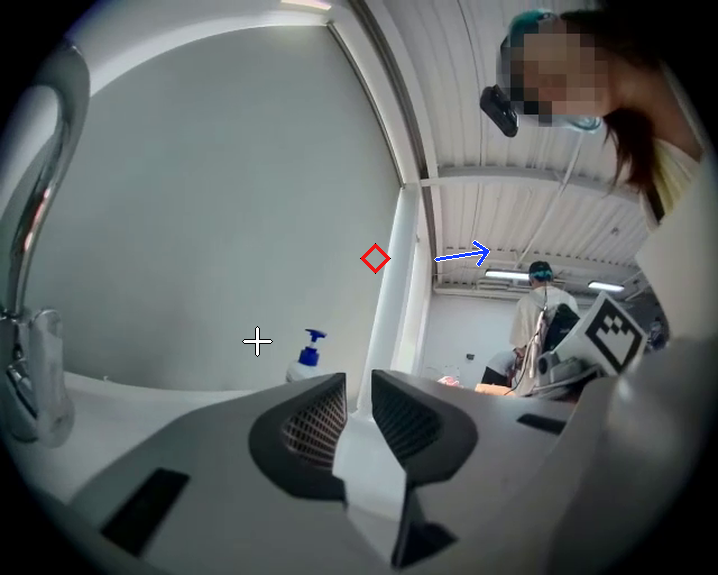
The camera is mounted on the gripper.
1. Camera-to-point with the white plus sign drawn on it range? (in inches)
15.9 in
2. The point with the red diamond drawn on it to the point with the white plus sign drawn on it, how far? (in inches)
34.5 in
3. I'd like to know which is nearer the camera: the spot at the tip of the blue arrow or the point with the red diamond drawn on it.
The point with the red diamond drawn on it
